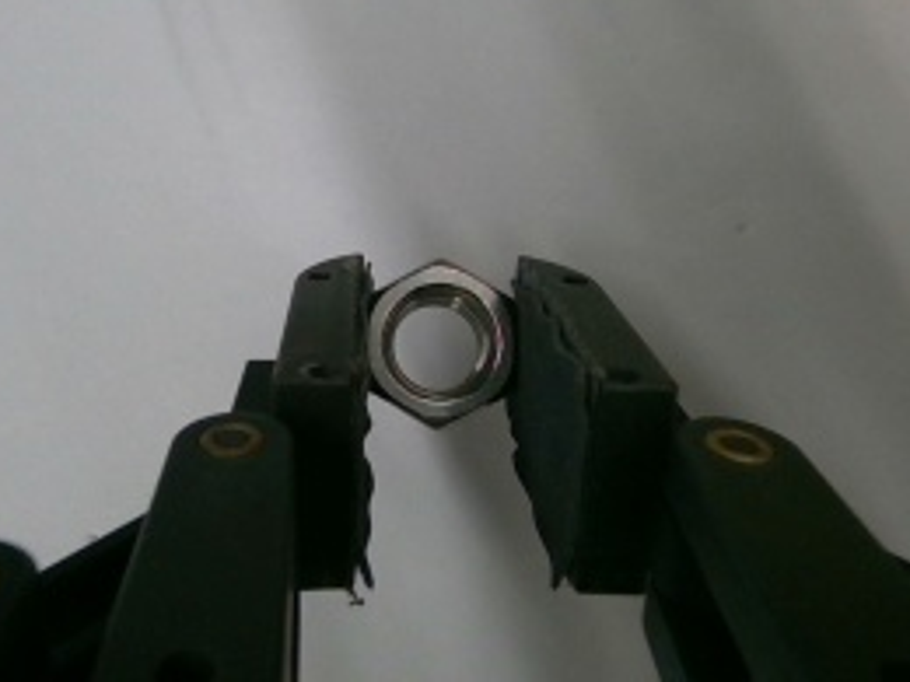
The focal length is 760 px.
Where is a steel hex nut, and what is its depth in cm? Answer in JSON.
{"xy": [439, 288], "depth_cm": 9.8}
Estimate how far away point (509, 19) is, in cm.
14.1
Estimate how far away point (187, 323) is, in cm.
13.9
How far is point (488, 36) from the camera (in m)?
0.14
